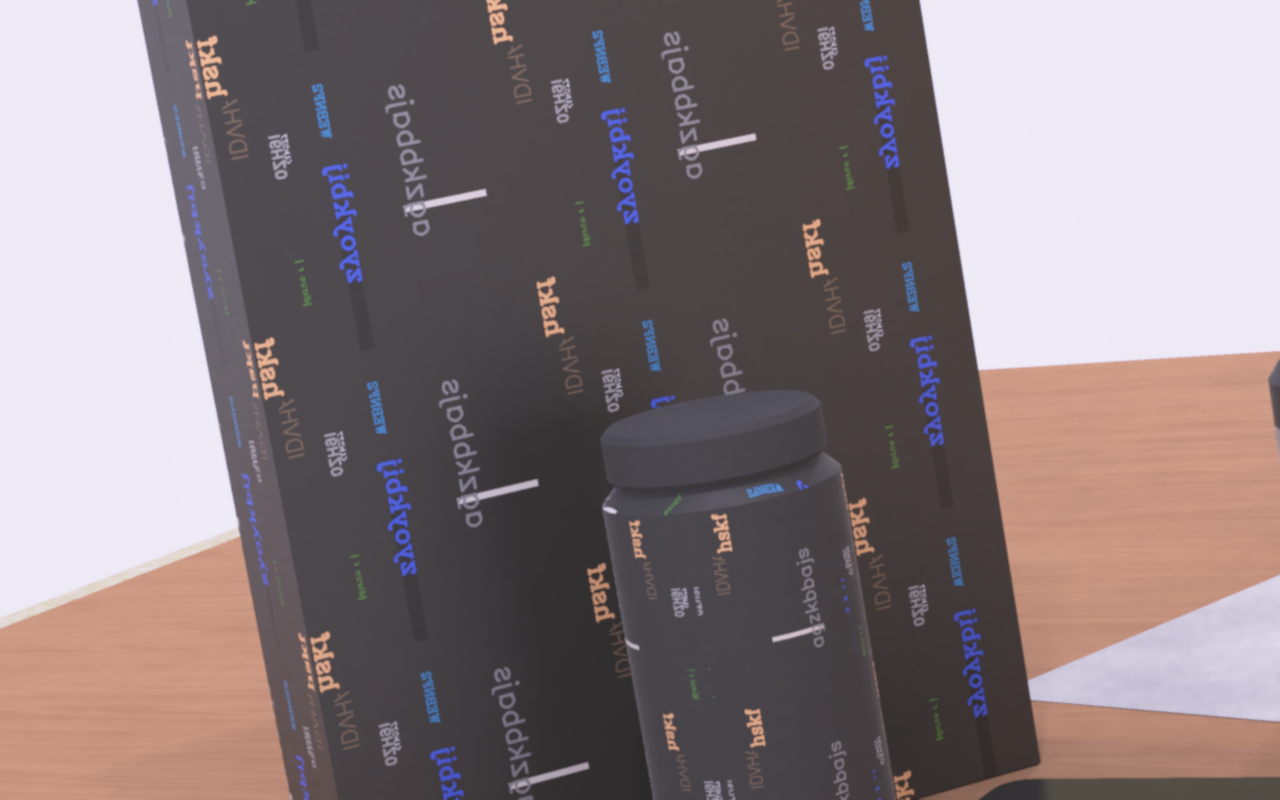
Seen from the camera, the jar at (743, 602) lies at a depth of 91.8 centimeters.
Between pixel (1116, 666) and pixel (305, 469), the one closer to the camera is pixel (305, 469).
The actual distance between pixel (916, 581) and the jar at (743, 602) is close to 14.5 centimeters.
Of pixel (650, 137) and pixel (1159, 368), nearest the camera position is pixel (650, 137).
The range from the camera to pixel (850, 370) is 103.8 centimeters.
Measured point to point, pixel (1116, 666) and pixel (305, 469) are 32.7 centimeters apart.
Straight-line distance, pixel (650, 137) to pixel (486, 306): 6.9 centimeters.
